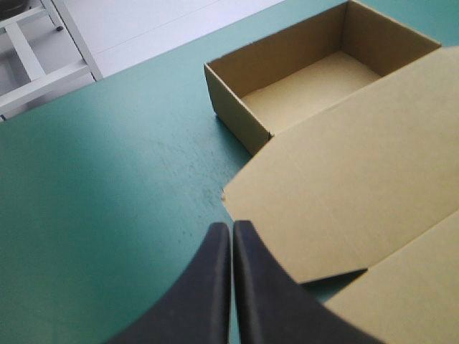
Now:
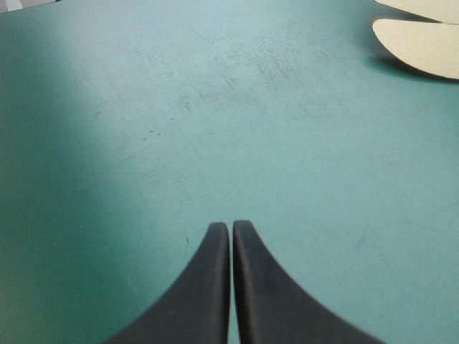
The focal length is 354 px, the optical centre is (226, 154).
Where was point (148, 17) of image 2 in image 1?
[161, 98]
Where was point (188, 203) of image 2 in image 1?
hidden
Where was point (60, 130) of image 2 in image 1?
[106, 240]
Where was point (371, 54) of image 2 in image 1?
hidden
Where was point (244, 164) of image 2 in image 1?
hidden
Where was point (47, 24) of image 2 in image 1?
[73, 118]
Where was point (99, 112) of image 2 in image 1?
[135, 215]
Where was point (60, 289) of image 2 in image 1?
out of view
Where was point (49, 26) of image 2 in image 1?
[75, 120]
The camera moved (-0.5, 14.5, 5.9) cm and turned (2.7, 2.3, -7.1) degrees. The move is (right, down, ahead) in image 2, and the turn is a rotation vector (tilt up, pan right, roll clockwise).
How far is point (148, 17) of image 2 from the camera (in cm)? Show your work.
In image 1: (161, 98)
Lens distortion: small
Corrected for the turn = (161, 98) rotated by (-2.7, -2.3, 7.1) degrees = (153, 106)
Disparity in y = 106 - 17 = 89 px
Pixels from centre = 106 - 154 = -48 px
Depth = (focal length × move down - pixels from centre × move ahead) / disparity = (354 × 14.5 - (-48) × 5.9) / 89 = (5133 - (-283.2)) / 89 = 5416.2 / 89 = 60.9 cm
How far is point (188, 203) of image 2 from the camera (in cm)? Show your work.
In image 1: hidden, so can't triangulate
Estimated depth ≈ 33.5 cm
